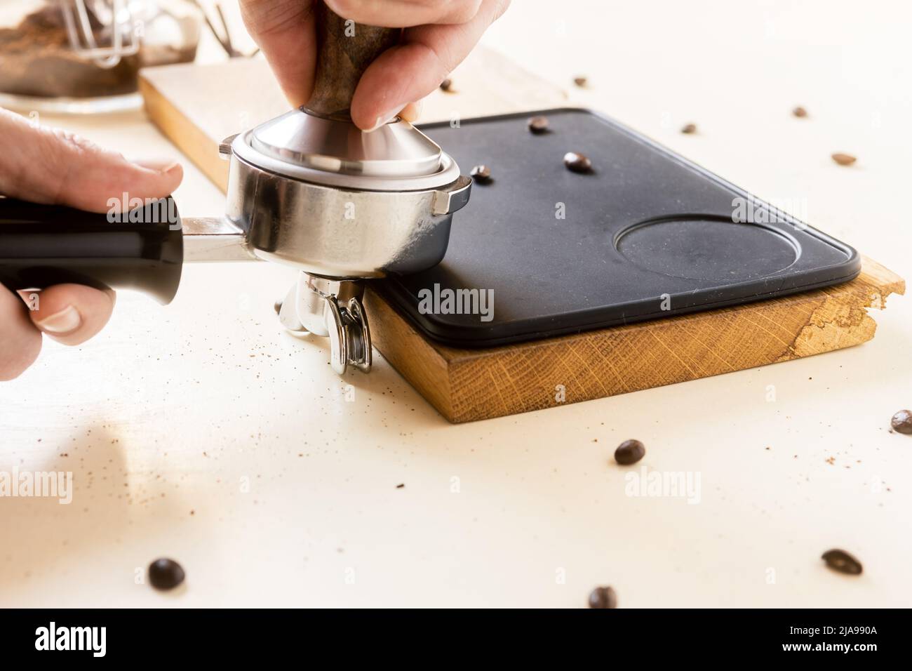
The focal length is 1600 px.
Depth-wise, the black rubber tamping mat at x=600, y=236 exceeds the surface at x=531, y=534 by 9.3 centimeters.
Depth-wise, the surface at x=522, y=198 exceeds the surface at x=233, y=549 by 12.8 centimeters.
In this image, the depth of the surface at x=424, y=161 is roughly 43.2 centimeters.
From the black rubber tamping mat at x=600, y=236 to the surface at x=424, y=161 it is 8.2 centimeters.
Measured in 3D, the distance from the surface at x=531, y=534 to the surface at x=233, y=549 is 7.4 centimeters.
